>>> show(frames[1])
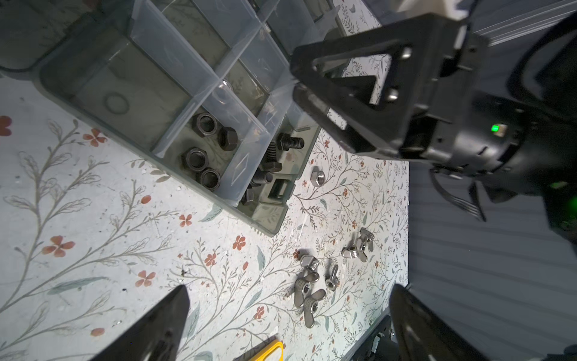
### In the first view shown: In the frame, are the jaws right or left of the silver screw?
Left

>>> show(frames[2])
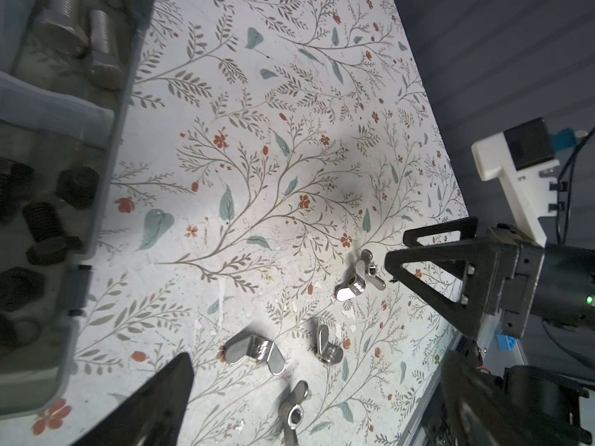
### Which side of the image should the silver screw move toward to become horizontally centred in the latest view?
Right

